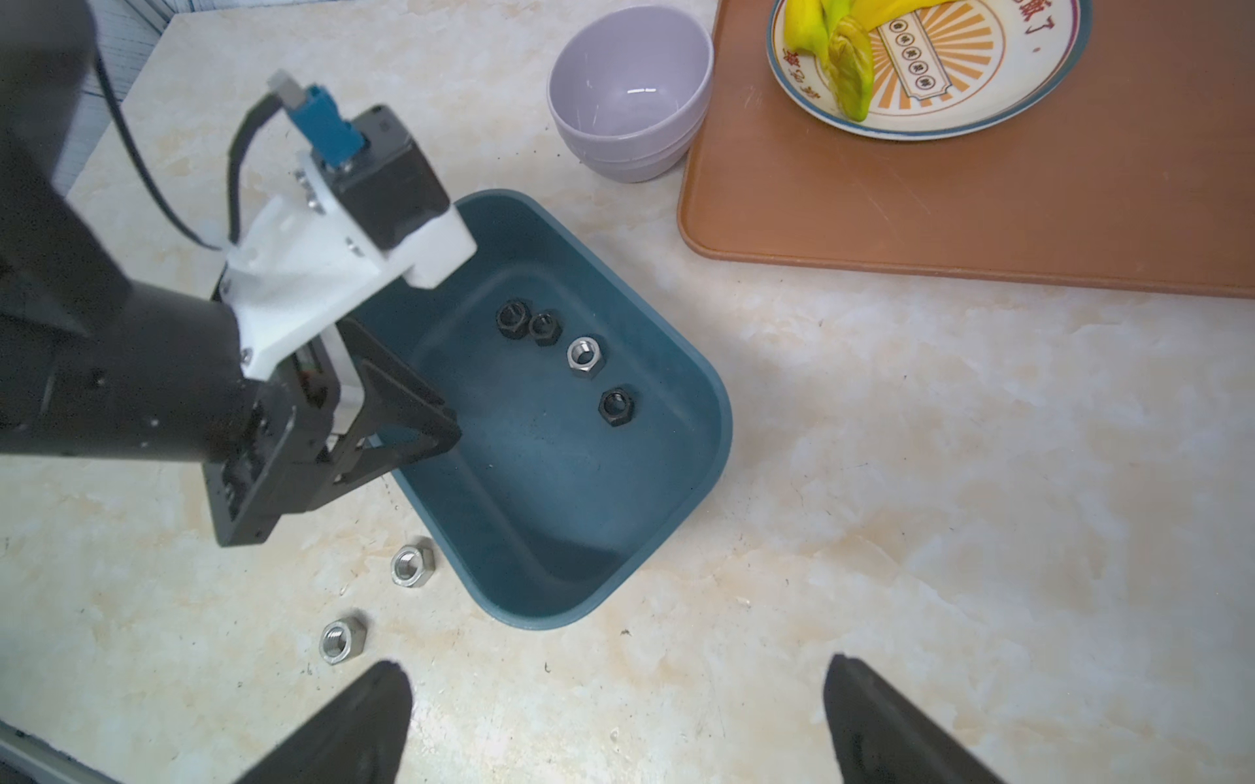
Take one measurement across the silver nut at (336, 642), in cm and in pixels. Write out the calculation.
True span ≈ 3.2 cm
Edge pixels: (319, 650), (365, 629)
Apparent span = √((365 − 319)² + (650 − 629)²) = 51 px
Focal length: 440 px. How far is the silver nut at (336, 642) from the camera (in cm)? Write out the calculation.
Depth = focal length × true span / apparent span = 440 × 3.2 / 51 = 27.6 cm
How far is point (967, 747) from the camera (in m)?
0.213
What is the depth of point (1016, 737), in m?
0.211
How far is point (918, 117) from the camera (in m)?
0.294
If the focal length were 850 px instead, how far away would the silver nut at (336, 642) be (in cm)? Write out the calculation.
Depth = focal length × true span / apparent span = 850 × 3.2 / 51 = 53.3 cm
